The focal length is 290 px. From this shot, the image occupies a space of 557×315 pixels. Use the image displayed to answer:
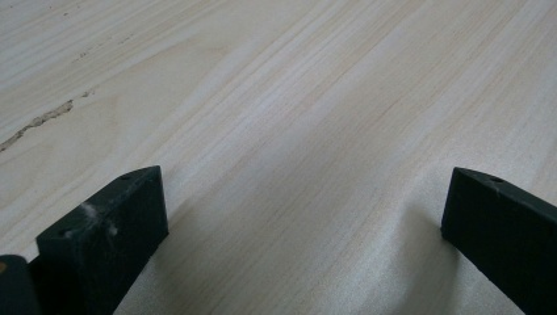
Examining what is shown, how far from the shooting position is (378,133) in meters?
0.116

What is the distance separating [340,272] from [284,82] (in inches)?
3.22

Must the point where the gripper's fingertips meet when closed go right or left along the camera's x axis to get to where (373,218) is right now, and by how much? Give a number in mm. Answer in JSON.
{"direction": "right", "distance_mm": 24}

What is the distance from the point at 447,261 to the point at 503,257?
0.093 ft

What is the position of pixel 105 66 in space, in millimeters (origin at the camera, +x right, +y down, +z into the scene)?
(-82, -43, 134)

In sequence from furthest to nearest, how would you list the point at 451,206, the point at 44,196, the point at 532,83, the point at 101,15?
the point at 101,15 > the point at 532,83 > the point at 44,196 > the point at 451,206

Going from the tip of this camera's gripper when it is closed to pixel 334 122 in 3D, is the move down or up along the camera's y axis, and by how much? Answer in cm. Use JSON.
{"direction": "up", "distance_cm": 2.2}

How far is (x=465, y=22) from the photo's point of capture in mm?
144

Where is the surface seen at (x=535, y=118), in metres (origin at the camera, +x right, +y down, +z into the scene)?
(0.108, -0.016, 0.119)

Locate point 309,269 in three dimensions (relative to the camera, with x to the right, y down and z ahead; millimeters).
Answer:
(10, 37, 94)

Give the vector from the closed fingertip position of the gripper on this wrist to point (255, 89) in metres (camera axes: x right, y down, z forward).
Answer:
(-0.020, -0.038, 0.013)

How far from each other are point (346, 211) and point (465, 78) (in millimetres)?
86

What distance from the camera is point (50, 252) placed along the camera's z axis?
0.051 meters

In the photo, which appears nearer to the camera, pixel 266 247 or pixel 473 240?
pixel 473 240

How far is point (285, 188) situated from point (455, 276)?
2.50 inches

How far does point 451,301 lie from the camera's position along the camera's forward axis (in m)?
0.090

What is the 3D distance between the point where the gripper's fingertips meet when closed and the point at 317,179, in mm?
7

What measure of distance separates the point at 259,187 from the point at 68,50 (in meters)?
0.120

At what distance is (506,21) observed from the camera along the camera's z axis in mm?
144

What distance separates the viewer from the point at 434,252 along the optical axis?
9.6 centimetres

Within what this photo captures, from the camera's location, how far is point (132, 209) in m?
0.068

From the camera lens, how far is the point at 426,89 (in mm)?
126

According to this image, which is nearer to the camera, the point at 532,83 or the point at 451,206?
the point at 451,206

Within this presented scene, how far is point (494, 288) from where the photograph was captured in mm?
84

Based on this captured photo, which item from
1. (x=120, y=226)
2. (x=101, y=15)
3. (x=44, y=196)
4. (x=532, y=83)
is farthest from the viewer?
(x=101, y=15)

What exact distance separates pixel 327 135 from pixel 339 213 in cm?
3.2

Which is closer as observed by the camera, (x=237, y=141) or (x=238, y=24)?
(x=237, y=141)
